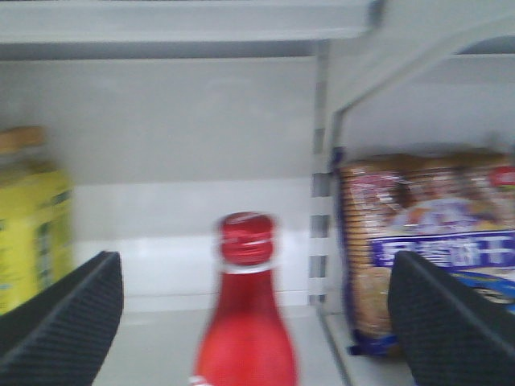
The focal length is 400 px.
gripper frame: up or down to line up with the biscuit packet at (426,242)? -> Down.
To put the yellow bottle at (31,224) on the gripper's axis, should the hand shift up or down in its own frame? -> Down.
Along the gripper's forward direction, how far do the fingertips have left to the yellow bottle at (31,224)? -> 19.8 centimeters.
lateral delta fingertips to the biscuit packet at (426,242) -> 15.3 centimeters right.
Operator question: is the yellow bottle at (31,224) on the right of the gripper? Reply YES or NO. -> NO.
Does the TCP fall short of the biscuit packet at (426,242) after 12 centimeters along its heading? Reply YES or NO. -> YES.
